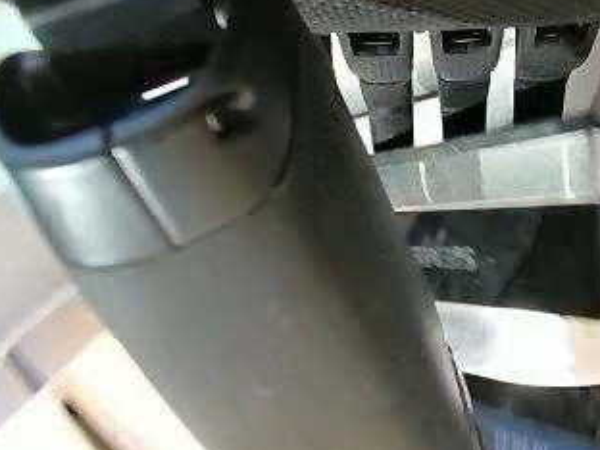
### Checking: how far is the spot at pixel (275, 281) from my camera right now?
61mm

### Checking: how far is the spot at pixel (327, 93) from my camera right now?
64mm

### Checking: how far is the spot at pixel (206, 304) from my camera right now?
63mm

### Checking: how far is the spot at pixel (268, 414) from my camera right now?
72mm

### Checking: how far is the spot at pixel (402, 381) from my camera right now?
73mm

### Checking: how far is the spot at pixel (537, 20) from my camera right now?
82mm

